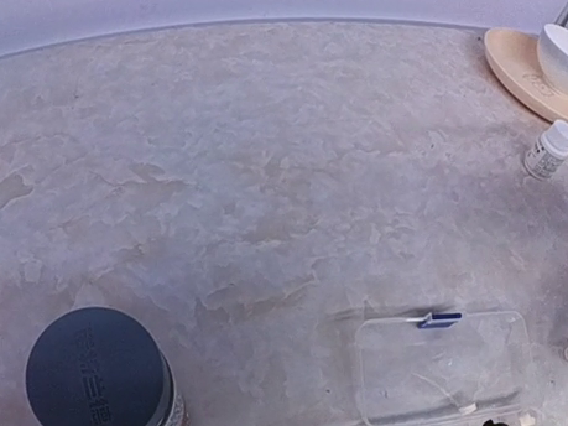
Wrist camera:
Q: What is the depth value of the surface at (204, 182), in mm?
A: 322 mm
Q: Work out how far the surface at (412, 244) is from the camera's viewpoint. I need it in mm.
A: 318 mm
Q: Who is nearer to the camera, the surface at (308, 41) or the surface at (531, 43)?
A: The surface at (308, 41)
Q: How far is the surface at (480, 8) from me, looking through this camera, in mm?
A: 581 mm
